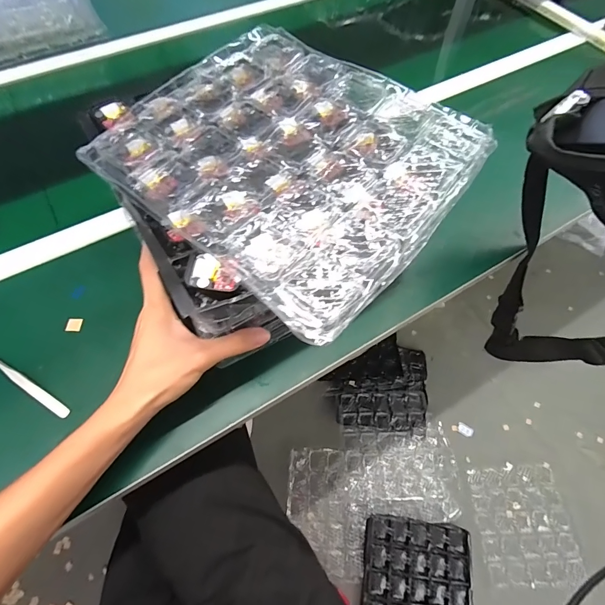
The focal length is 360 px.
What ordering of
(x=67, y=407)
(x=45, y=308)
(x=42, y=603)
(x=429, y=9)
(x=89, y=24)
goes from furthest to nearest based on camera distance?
(x=429, y=9)
(x=42, y=603)
(x=89, y=24)
(x=45, y=308)
(x=67, y=407)

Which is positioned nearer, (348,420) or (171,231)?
(171,231)

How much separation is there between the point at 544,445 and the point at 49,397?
1198 millimetres

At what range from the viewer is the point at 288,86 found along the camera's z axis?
383 millimetres

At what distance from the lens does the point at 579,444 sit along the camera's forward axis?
40.72 inches

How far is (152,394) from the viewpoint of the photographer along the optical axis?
0.306 metres

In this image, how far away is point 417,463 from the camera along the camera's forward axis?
3.223 feet

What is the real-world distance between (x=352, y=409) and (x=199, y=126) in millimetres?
875

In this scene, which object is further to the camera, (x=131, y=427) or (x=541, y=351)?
(x=541, y=351)

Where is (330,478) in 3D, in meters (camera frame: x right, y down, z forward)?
(0.076, 0.475, 0.975)

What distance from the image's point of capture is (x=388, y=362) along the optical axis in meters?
1.108

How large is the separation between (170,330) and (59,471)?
0.135 meters

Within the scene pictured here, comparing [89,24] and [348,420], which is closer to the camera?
[89,24]

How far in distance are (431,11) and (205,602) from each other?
1.454 m

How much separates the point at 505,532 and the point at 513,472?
0.155 meters

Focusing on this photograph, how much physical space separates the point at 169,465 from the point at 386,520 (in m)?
0.766

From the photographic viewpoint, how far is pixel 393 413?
1.043 m

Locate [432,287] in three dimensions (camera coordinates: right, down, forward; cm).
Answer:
(17.5, -2.1, 48.4)

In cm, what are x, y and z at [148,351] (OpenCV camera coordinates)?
(-13.7, 4.4, 31.9)

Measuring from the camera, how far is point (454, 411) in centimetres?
106.1

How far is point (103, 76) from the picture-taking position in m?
0.751

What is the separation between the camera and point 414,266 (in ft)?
1.636

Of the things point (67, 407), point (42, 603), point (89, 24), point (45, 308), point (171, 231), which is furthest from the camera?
point (42, 603)
